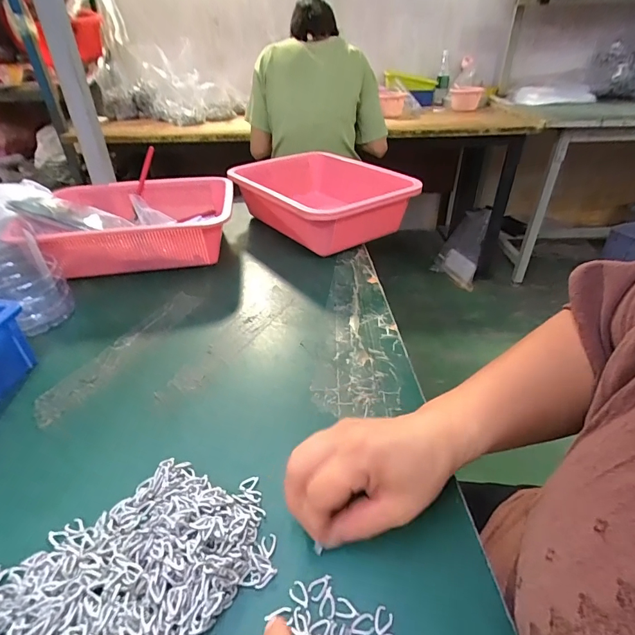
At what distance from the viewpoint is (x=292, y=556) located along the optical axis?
0.26m

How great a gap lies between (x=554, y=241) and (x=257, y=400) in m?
2.44

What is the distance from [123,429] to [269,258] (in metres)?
0.36

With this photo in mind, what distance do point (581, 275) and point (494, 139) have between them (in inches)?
62.44

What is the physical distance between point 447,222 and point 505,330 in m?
1.12

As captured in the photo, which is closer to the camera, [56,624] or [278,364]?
[56,624]

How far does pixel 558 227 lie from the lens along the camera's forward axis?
2.34 meters

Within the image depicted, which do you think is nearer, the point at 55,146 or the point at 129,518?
the point at 129,518

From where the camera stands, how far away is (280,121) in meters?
1.19

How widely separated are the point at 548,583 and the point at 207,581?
0.605ft

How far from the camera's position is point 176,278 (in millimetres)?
574

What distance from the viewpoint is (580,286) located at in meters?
0.32

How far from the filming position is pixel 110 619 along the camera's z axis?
0.735 feet

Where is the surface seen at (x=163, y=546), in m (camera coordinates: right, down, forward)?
(-0.098, 0.146, 0.254)

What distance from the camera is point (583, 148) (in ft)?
5.62

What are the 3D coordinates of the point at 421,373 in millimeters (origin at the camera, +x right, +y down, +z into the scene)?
(379, 202, 1443)

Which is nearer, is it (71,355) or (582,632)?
(582,632)

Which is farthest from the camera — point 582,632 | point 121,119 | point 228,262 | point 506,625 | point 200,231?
point 121,119

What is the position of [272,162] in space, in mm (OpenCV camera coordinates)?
(-85, -295, 759)

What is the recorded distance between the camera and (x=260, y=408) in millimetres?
365

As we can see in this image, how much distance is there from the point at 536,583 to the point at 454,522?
0.09 metres

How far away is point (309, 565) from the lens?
256mm

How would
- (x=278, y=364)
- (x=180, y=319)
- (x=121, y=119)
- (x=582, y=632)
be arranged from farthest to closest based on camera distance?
(x=121, y=119)
(x=180, y=319)
(x=278, y=364)
(x=582, y=632)
